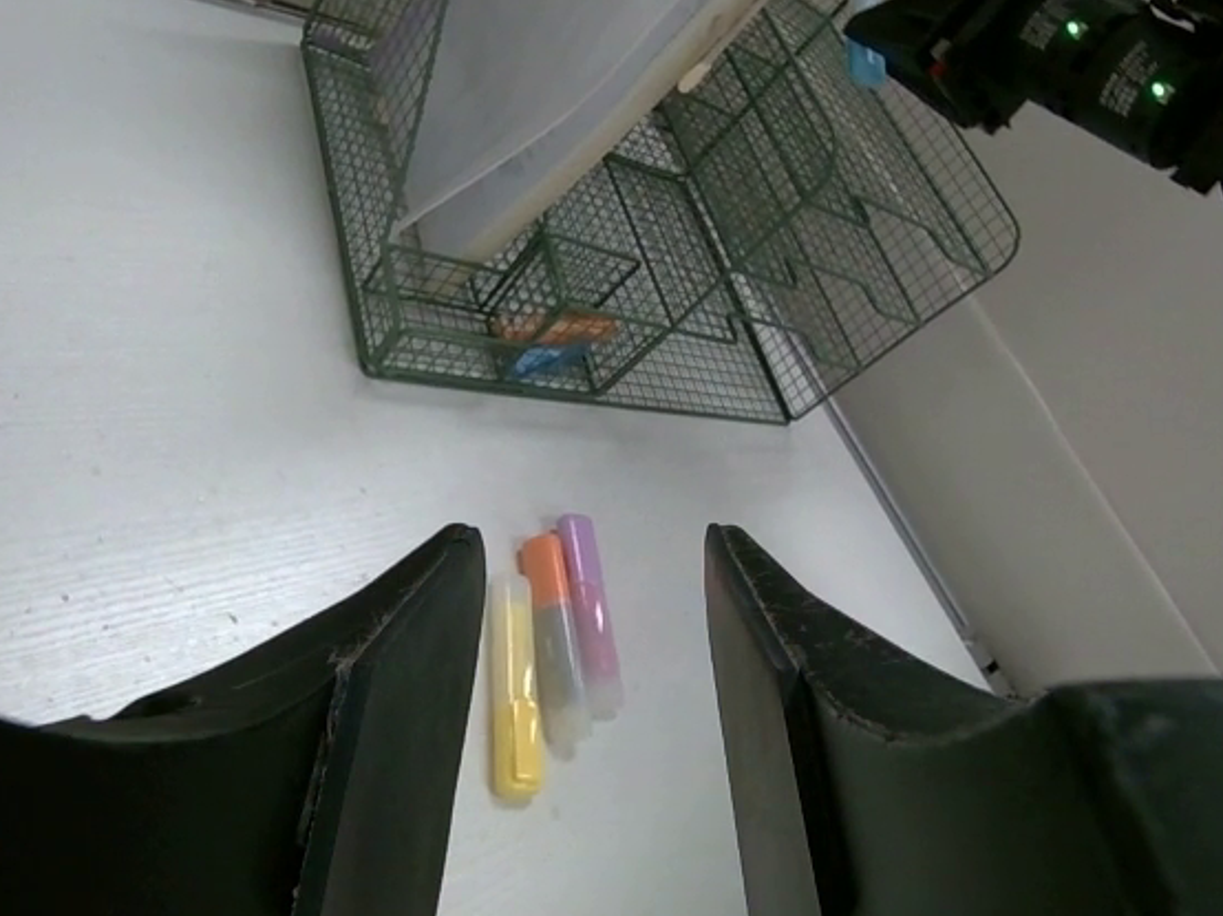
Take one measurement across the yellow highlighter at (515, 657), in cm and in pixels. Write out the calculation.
True span ≈ 12.2 cm
Edges: (514, 574), (519, 797)
Apparent span = √((519 - 514)² + (797 - 574)²) = 223 px
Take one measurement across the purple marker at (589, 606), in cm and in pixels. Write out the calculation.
True span ≈ 11.9 cm
Edges: (573, 516), (610, 718)
Apparent span = √((610 - 573)² + (718 - 516)²) = 205 px
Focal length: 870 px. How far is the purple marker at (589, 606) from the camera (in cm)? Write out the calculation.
Distance = focal length × true span / apparent span = 870 × 11.9 / 205 = 50.5 cm
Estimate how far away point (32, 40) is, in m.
0.49
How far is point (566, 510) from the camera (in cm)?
54.7
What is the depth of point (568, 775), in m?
0.45
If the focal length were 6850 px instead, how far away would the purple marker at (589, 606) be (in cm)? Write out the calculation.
Distance = focal length × true span / apparent span = 6850 × 11.9 / 205 = 397.6 cm
